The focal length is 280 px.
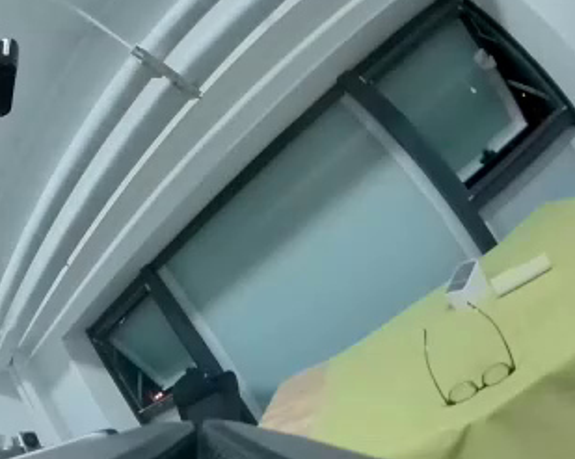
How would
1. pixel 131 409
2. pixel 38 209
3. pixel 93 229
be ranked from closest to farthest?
1. pixel 38 209
2. pixel 93 229
3. pixel 131 409

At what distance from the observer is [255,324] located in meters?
1.651

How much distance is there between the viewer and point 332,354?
1.563 meters

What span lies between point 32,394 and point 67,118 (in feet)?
7.741

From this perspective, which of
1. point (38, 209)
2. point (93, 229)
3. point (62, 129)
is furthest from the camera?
point (62, 129)

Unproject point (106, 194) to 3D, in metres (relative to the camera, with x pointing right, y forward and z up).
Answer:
(-0.866, 1.193, 0.207)

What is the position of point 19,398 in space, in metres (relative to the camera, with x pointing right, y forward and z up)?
(-2.402, 1.482, -1.549)

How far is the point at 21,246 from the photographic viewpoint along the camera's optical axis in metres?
0.973

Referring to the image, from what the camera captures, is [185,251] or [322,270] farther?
[185,251]

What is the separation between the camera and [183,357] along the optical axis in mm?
1891

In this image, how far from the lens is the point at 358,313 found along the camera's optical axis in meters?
1.544

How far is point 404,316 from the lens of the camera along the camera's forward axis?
43.30 inches

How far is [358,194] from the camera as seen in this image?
156.5 cm

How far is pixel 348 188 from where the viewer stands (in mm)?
1576

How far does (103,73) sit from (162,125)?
0.849 m

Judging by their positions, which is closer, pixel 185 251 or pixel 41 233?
pixel 41 233

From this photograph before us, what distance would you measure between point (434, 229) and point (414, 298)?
0.365 m

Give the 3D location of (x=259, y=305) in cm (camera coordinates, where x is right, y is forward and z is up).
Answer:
(-15.5, 165.0, -45.5)

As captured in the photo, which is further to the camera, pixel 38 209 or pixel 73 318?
pixel 73 318

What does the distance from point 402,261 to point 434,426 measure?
112.2 centimetres

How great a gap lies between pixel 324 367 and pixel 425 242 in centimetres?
83.2

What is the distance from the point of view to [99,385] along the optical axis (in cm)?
159.9

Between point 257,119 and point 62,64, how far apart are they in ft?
5.203
